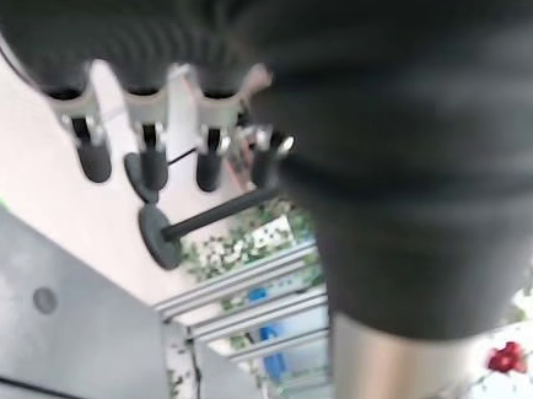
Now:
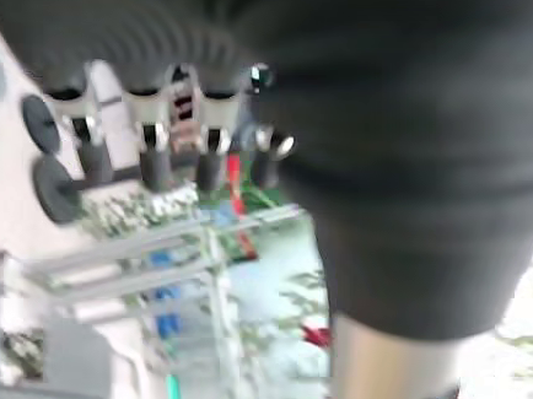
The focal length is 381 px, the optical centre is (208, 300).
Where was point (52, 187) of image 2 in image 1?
[157, 234]
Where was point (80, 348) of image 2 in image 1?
[229, 382]
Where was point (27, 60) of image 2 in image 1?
on the gripper
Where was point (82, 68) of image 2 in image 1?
on the gripper
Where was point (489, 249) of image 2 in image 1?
on the gripper
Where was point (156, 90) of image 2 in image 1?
on the gripper
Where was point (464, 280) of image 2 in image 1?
on the gripper
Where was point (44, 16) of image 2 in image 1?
on the gripper
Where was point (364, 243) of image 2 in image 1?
on the gripper
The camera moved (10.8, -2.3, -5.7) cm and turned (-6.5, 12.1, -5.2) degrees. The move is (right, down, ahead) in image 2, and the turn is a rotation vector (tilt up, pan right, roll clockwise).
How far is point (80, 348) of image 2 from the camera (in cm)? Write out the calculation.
Same point in image 1: (229, 382)
Lens distortion: small
With the camera's turn undone = (229, 382) rotated by (6.5, -12.1, 5.2) degrees = (143, 336)
Parallax in x = 143 - 80 = 63 px
Pixels from centre = 143 - 208 = -65 px
Depth = (focal length * move right - pixels from centre * move ahead) / parallax = (381 * 10.8 - (-65) * (-5.7)) / 63 = (4114.8 - 370.5) / 63 = 3744.3 / 63 = 59.4 cm
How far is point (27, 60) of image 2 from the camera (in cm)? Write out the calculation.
Same point in image 1: it moves with the camera, so can't triangulate
Depth: about 8.8 cm
